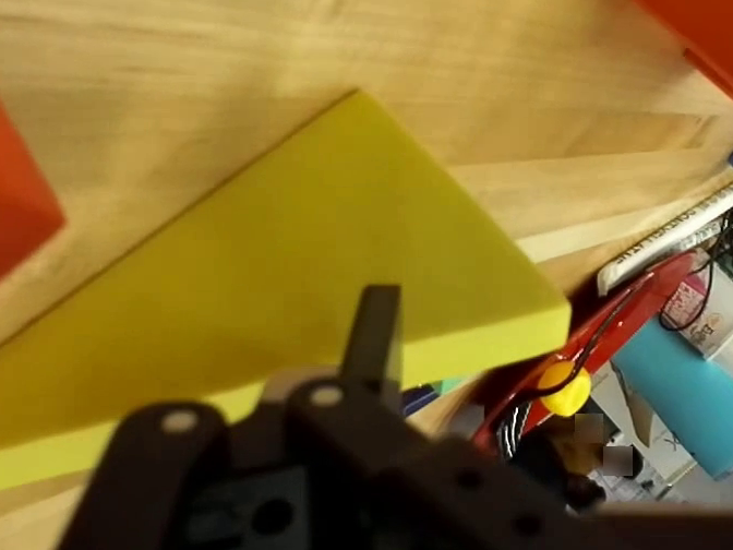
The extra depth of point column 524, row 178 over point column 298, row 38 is 14.2 centimeters.
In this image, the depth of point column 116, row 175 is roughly 16.6 centimeters.
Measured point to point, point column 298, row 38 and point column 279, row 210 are 3.9 centimeters apart.
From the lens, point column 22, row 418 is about 18.2 centimeters away.
